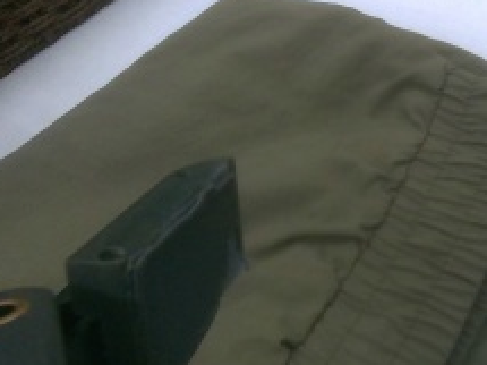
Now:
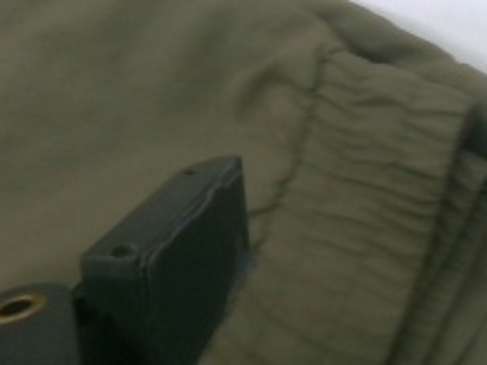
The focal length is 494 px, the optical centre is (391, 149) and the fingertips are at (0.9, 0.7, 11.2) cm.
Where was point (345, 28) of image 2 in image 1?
[456, 60]
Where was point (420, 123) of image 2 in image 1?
out of view
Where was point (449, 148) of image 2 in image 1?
out of view
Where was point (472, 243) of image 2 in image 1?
out of view
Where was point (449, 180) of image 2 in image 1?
out of view
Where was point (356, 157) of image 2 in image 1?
[471, 129]
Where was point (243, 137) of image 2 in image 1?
[376, 126]
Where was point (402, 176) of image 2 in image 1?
out of view
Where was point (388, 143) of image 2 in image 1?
out of view
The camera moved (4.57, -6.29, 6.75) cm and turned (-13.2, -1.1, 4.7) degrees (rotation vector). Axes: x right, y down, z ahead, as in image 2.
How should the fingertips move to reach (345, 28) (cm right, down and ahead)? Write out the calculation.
Same point in image 1: (456, 60)
Lens distortion: small
Corrected for the turn = (456, 60) rotated by (13.2, 1.1, -4.7) degrees = (458, -71)
Disparity in x = 458 − 345 = 113 px
Pixels from centre = 458 − 391 = 67 px
Depth = (focal length × move right − pixels from centre × move ahead) / disparity = (494 × 4.57 − 67 × 6.75) / 113 = (2257.58 − 452.25) / 113 = 1805.33 / 113 = 16.0 cm
Right of the camera = (x − centre x) × depth / focal length = (345 − 391) × 16.0 / 494 = -1.5 cm
Down from the camera = (y − centre y) × depth / focal length = (28 − 149) × 16.0 / 494 = -3.9 cm
Offset = (right, down, depth) − fingertips = (-1.5, -3.9, 16.0) − (0.9, 0.7, 11.2) = (-2.4, -4.6, 4.8) cm
Between the fingers? no
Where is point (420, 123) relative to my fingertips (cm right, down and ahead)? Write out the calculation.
Same point in image 1: out of view, so can't triangulate
Depth ≈ 13.3 cm
Right of the camera = (x − centre x) × depth / focal length = (420 − 391) × 13.3 / 494 = 0.8 cm
Down from the camera = (y − centre y) × depth / focal length = (123 − 149) × 13.3 / 494 = -0.7 cm
Offset = (right, down, depth) − fingertips = (0.8, -0.7, 13.3) − (0.9, 0.7, 11.2) = (-0.1, -1.4, 2.1) cm
Between the fingers? no
